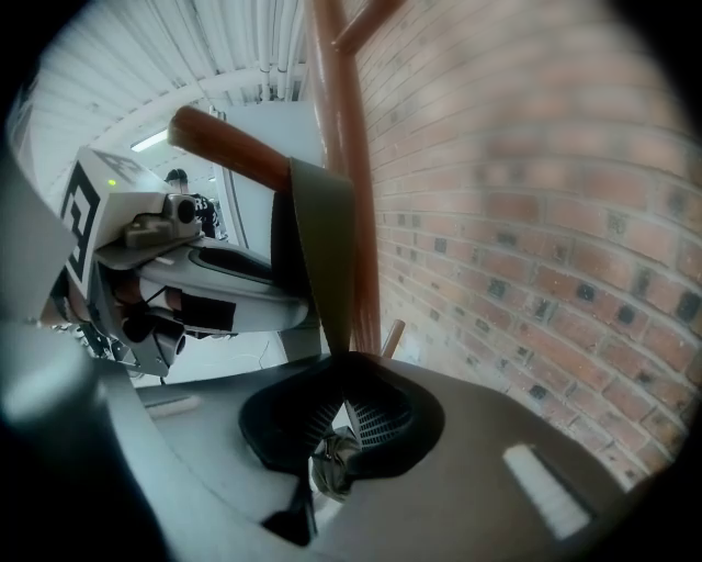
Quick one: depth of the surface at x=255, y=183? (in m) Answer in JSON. {"answer_m": 0.507}
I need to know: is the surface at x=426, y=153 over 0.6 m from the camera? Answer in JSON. {"answer": false}
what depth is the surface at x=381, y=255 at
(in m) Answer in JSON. {"answer_m": 0.758}
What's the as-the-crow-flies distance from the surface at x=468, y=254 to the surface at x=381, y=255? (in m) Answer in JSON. {"answer_m": 0.439}
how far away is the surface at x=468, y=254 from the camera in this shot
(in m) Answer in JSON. {"answer_m": 0.345}
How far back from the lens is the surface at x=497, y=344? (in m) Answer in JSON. {"answer_m": 0.306}
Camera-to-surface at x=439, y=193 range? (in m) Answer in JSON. {"answer_m": 0.374}
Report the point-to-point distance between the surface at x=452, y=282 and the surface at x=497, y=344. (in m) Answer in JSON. {"answer_m": 0.196}
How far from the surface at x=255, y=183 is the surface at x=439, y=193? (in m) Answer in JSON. {"answer_m": 0.606}
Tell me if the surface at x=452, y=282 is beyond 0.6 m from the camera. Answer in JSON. {"answer": false}
